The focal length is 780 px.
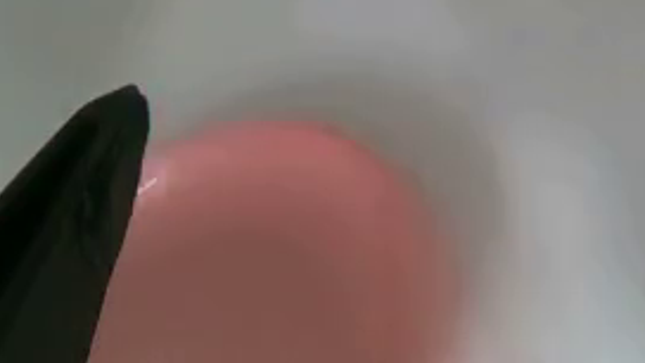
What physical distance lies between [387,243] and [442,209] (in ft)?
0.054

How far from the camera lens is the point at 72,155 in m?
0.101

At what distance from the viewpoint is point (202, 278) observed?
0.725 feet

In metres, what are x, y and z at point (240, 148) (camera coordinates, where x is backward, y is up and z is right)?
(-0.231, 0.010, -0.024)

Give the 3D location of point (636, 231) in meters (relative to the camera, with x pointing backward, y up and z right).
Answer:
(-0.170, -0.011, 0.071)

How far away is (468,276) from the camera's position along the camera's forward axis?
0.185m

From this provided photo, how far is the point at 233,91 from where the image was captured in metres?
0.270

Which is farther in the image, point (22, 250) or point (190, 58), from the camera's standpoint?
point (190, 58)

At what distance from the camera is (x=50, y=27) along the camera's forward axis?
35.0 centimetres

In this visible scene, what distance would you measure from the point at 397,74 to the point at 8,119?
17.7 centimetres

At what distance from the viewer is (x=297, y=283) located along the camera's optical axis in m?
0.206

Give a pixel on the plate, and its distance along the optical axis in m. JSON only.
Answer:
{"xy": [266, 323], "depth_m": 0.205}

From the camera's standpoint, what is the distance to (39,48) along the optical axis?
13.57 inches

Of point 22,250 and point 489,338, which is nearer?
point 22,250

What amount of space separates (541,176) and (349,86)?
0.245ft

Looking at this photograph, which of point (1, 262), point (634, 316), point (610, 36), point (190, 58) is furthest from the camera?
point (190, 58)

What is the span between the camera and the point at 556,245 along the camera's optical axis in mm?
178

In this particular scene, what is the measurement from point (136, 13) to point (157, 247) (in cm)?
12.9
